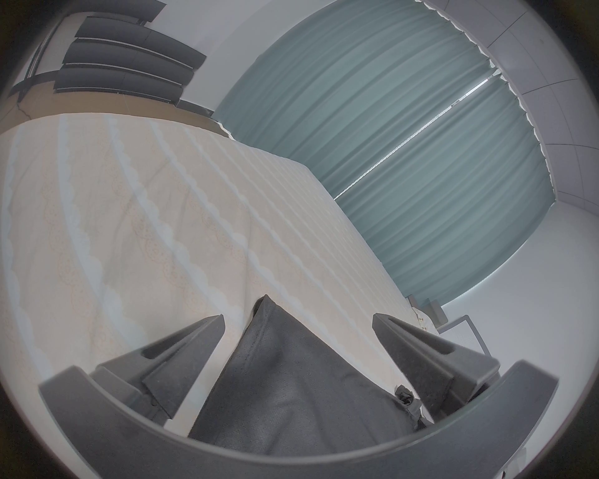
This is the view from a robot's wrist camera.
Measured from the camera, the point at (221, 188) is two hundred forty-two millimetres away.
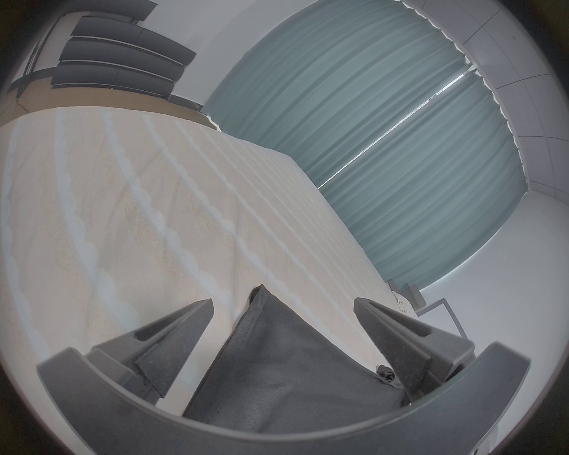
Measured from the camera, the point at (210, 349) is one hundred millimetres away.
